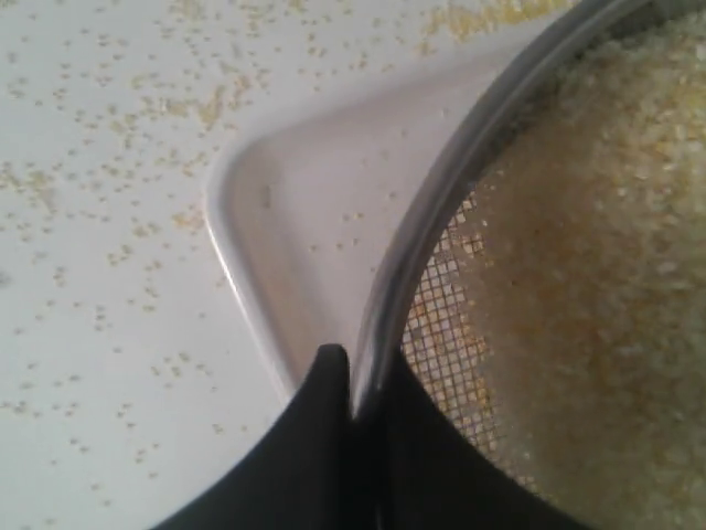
sensor-to-spot at pixel [586, 440] distance: 19 cm.
estimated 3D distance, the spot at pixel [340, 200] to the spot at pixel [23, 216]: 10 cm.
the spot at pixel [108, 512] distance from viewpoint: 18 cm.
